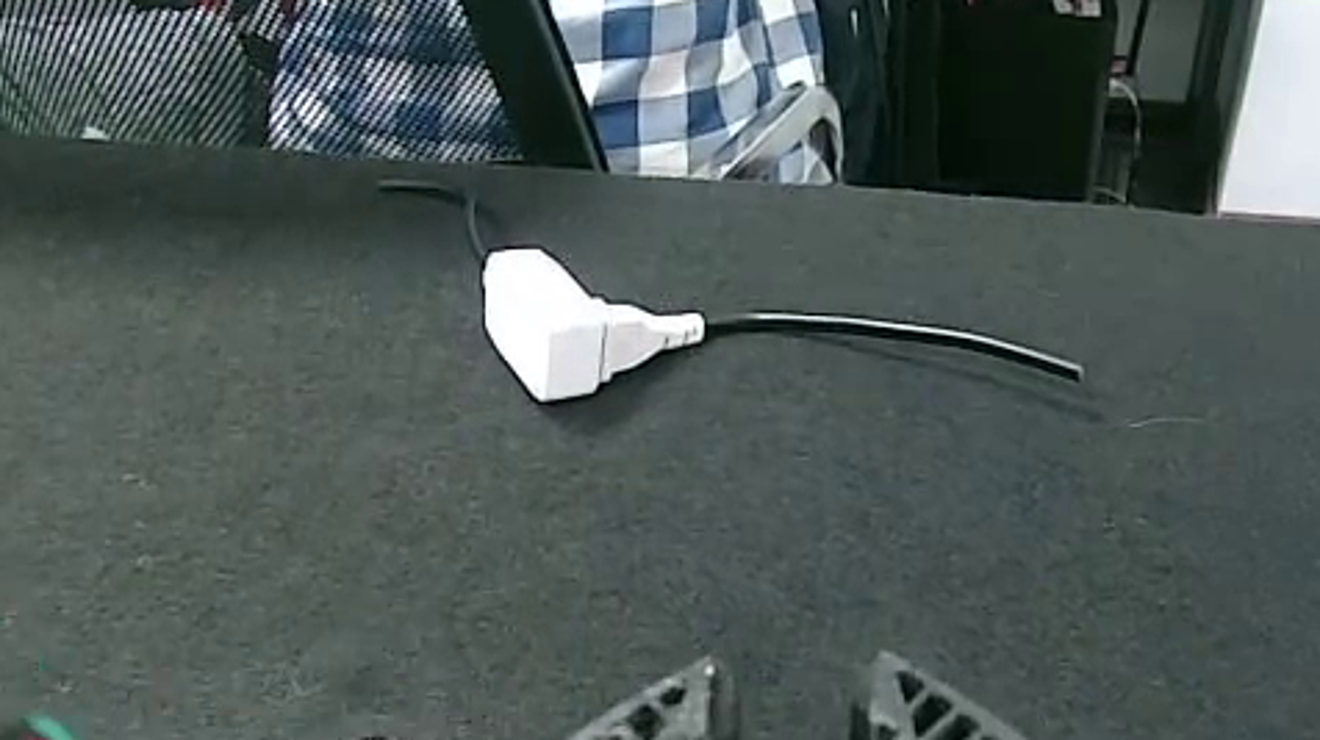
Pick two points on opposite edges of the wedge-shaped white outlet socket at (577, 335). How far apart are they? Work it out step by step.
True size: about 3.5 cm
Endpoints: (549, 404), (594, 294)
Apparent size = sqrt((594 - 549)^2 + (404 - 294)^2) = 119 px
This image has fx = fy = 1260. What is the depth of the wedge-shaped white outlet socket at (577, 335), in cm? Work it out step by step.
Depth = focal length * true size / apparent size = 1260 * 3.5 / 119 = 37.1 cm
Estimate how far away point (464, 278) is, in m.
0.410
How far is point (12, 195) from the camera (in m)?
0.467
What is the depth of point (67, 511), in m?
0.332
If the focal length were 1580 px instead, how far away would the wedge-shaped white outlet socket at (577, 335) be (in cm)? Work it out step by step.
Depth = focal length * true size / apparent size = 1580 * 3.5 / 119 = 46.5 cm
